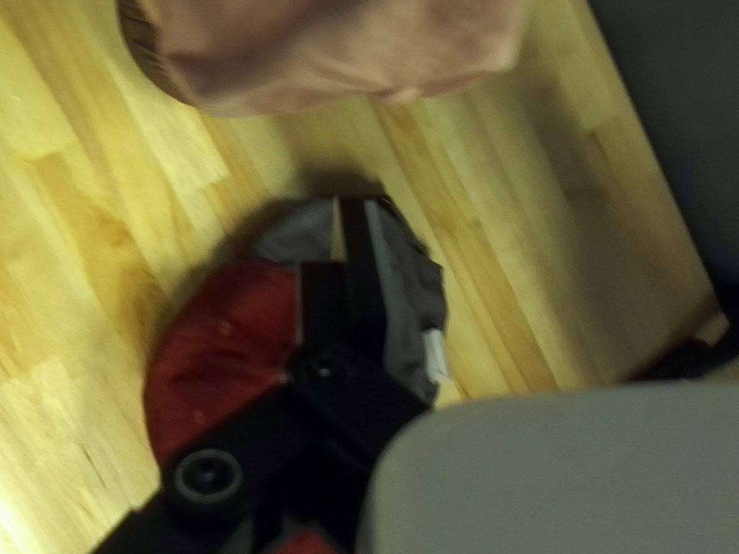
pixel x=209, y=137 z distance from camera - 54.8 cm.
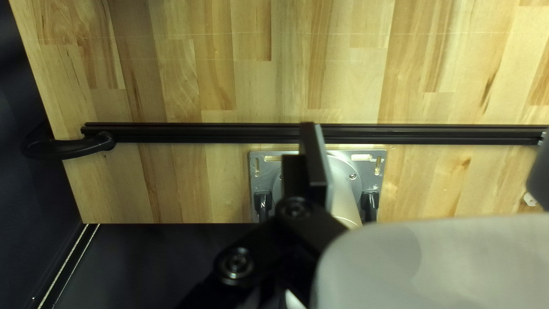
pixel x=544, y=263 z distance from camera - 7.0 cm.
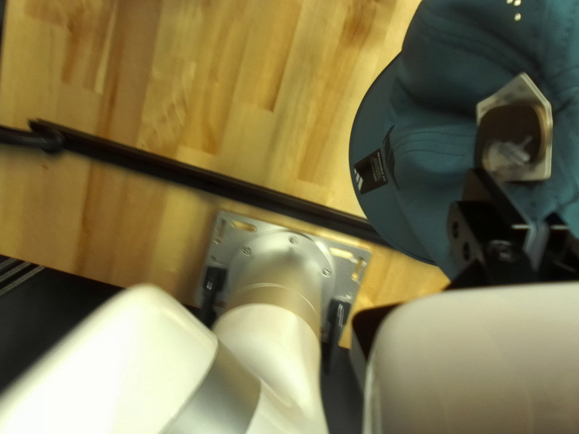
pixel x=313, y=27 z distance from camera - 43.6 cm.
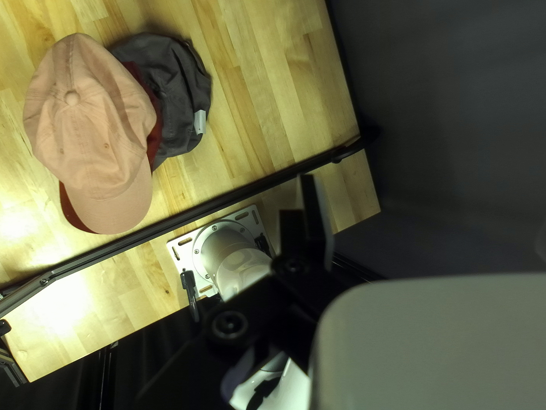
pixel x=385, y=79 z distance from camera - 70.3 cm.
